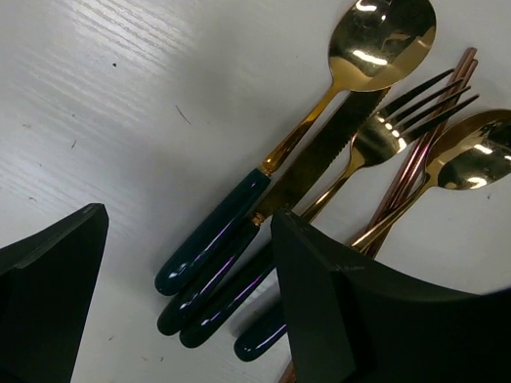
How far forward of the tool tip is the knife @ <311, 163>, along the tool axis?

44 mm

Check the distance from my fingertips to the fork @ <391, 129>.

113 mm

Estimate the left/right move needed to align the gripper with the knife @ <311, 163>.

right: 61 mm

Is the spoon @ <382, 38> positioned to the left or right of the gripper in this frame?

right

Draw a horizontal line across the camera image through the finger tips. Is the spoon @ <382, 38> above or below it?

above

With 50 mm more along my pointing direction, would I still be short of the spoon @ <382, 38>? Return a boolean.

true

